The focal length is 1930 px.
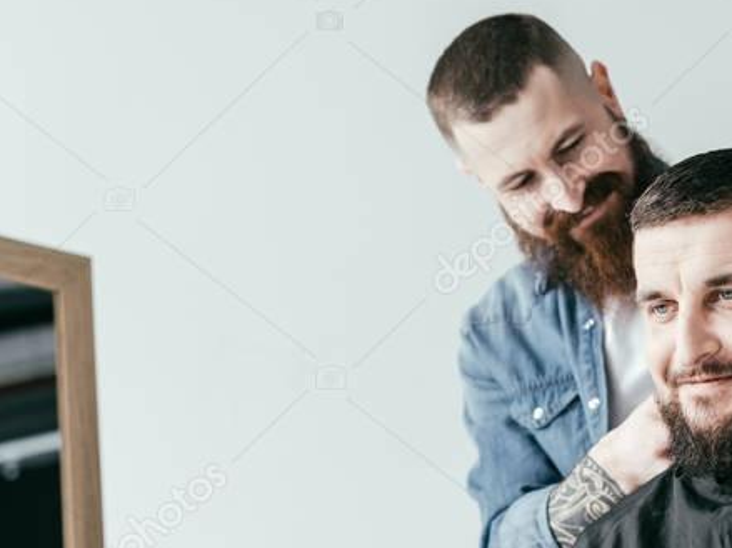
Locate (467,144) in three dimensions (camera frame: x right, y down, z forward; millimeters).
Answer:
(173, -221, 3269)

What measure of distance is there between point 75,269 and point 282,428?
1.48ft

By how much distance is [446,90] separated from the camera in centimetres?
331

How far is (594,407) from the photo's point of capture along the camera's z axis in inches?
121

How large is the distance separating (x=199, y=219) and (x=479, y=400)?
0.62 metres

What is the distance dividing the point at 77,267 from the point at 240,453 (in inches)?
16.9

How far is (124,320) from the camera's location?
3.43 m

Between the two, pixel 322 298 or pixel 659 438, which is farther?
pixel 322 298

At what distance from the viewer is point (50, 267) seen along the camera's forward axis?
10.9 feet

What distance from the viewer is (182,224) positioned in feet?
11.4

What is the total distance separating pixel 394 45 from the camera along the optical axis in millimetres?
3421

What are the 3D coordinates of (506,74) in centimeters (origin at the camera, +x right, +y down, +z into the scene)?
(24, -34, 324)

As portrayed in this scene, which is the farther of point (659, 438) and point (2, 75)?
point (2, 75)

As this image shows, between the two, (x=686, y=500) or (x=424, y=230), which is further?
(x=424, y=230)

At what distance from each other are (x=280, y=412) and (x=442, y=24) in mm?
740

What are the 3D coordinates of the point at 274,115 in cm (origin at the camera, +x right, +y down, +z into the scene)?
(-16, -28, 346)

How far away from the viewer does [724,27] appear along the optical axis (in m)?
3.23

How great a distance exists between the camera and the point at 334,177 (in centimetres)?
342

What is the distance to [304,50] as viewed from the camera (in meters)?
3.47

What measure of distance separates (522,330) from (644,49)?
52 centimetres

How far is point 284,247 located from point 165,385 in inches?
12.7
